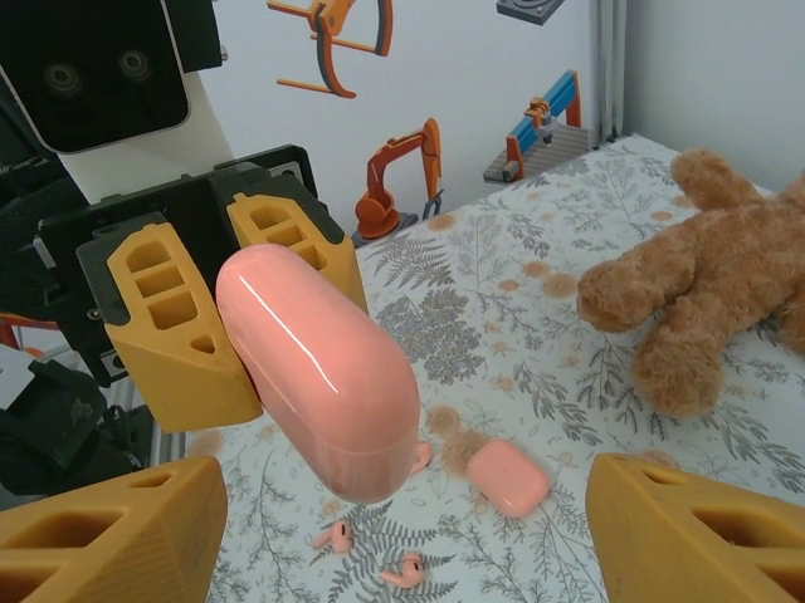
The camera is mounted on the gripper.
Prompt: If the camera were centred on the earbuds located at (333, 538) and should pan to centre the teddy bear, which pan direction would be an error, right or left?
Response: left

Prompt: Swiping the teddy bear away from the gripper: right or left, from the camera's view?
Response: right

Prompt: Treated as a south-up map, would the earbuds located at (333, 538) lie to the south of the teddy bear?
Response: no

